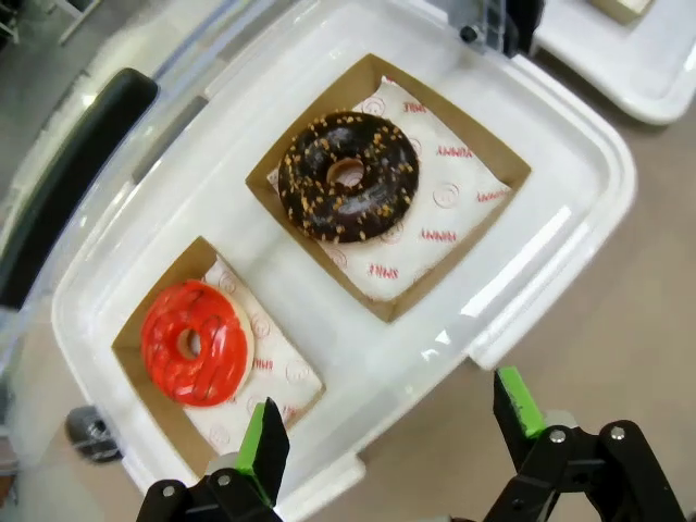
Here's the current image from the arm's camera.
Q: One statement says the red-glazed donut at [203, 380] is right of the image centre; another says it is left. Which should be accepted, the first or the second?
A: the second
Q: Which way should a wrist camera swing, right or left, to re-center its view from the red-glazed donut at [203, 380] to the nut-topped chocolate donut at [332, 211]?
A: right
